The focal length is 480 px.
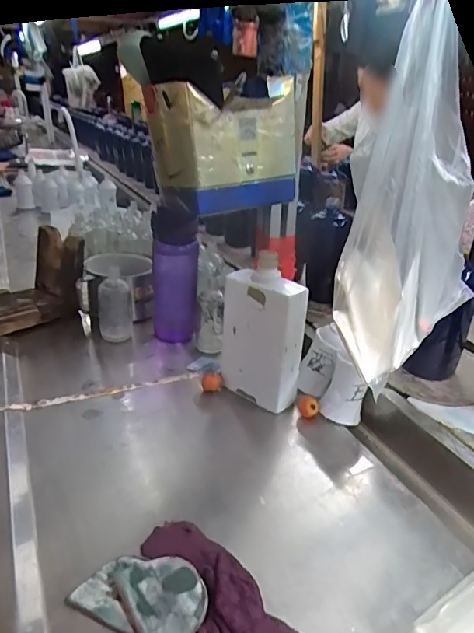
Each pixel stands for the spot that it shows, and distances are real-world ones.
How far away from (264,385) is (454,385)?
272 mm

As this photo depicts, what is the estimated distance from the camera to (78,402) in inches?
25.44

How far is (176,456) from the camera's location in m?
0.558

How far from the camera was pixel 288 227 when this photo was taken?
64.6 cm

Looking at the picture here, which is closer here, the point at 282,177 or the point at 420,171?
the point at 420,171

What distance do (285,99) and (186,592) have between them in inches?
19.79

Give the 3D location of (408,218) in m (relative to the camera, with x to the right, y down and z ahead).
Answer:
(0.148, -0.085, 0.414)

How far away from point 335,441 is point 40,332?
0.516 meters

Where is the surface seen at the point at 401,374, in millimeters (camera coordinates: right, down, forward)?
(236, 83, 690)

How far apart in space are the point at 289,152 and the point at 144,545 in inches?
17.60

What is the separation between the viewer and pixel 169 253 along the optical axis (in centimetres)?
75.4

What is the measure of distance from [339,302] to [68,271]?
0.594 meters

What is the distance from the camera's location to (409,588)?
1.386 ft

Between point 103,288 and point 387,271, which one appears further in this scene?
point 103,288

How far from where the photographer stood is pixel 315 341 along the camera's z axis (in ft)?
2.262

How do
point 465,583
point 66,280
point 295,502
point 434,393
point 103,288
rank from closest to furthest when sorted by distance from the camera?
point 465,583
point 295,502
point 434,393
point 103,288
point 66,280

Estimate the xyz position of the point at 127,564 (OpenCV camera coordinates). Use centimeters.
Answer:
(-9.4, 21.0, 40.8)

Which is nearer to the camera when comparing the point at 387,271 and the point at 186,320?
the point at 387,271

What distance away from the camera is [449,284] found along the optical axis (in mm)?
513

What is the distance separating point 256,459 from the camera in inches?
22.52

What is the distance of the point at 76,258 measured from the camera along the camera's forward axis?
840mm

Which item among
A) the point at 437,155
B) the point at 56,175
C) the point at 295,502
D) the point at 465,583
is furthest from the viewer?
the point at 56,175

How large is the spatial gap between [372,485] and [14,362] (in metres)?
0.552
